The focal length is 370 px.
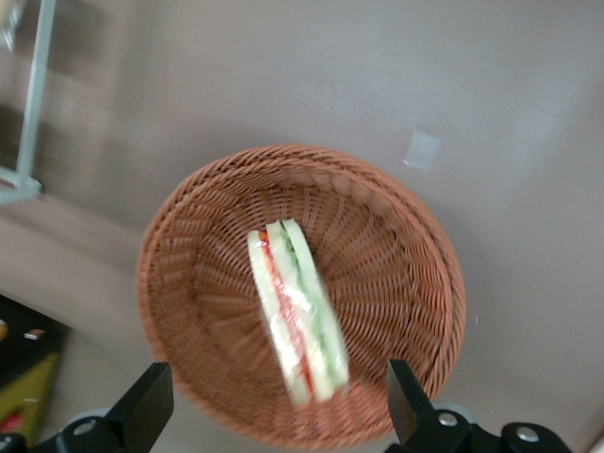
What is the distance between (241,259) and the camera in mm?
363

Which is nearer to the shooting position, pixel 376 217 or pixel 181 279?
pixel 376 217

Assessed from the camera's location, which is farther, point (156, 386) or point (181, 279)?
point (181, 279)

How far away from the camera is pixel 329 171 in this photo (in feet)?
0.943

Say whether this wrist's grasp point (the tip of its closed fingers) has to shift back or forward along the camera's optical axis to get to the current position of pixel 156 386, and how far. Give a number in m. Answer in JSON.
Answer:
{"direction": "back", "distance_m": 0.033}

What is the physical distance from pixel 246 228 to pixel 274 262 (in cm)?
6.0

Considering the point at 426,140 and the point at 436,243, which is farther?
the point at 426,140

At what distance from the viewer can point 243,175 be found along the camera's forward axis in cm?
30.4

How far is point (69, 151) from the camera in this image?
370mm

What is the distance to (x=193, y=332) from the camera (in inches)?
14.87

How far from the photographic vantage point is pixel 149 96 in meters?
0.344

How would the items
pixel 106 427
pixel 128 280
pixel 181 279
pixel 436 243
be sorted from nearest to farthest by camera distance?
1. pixel 106 427
2. pixel 436 243
3. pixel 181 279
4. pixel 128 280

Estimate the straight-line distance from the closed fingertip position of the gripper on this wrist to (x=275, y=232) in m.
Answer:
0.168

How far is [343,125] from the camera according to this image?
12.98 inches

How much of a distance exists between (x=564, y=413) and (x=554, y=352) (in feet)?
0.245

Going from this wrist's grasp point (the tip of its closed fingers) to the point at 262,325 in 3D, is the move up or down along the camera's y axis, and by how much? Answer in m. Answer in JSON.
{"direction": "down", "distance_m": 0.046}

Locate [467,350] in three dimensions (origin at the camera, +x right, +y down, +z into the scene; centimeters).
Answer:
(16.8, 12.3, 37.5)

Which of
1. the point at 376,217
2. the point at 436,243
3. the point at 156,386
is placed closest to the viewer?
the point at 156,386

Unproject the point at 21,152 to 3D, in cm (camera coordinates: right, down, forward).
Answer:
(-28.9, -8.1, 37.1)

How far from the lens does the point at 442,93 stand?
313mm

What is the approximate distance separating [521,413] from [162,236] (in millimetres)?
409

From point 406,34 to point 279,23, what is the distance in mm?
108

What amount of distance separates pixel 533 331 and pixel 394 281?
0.154 meters

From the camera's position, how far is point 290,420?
371 mm

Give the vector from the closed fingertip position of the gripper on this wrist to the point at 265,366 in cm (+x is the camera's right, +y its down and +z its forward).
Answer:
(-3.0, 9.2, 22.8)

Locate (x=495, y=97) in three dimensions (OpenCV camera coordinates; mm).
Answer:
(162, -113, 308)

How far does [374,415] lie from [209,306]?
0.641ft
